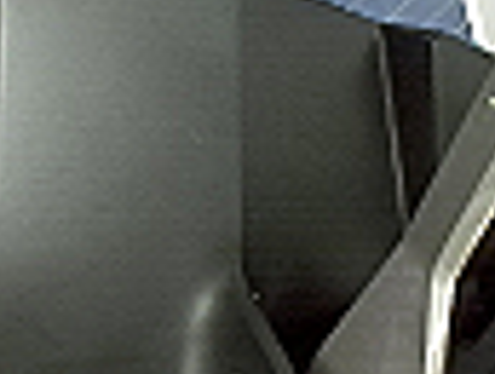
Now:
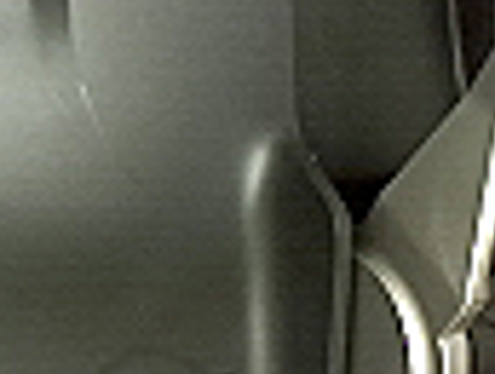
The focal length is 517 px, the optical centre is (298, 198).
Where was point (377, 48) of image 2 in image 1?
[322, 180]
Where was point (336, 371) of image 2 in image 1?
out of view
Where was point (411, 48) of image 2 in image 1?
[356, 179]
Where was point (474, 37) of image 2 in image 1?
[415, 168]
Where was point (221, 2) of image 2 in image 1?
[167, 143]
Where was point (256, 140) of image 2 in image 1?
[199, 290]
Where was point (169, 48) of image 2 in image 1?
[107, 192]
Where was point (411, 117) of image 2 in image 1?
[356, 248]
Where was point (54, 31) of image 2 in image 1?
out of view
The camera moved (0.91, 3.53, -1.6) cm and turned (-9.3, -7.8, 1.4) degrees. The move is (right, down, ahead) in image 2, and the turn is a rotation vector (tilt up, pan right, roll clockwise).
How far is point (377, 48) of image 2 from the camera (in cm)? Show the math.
Same point in image 1: (322, 180)
Lens distortion: small
Corrected for the turn = (322, 180) rotated by (9.3, 7.8, -1.4) degrees = (393, 92)
Shift in y = 92 - 48 = 44 px
Pixels from centre = 92 - 198 = -106 px
Depth = (focal length · move down - pixels from centre · move ahead) / shift = (517 · 3.53 - (-106) · (-1.6)) / 44 = (1825.01 - 169.6) / 44 = 1655.41 / 44 = 37.6 cm
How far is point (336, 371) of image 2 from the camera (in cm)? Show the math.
Same point in image 1: out of view, so can't triangulate
Depth ≈ 28.0 cm
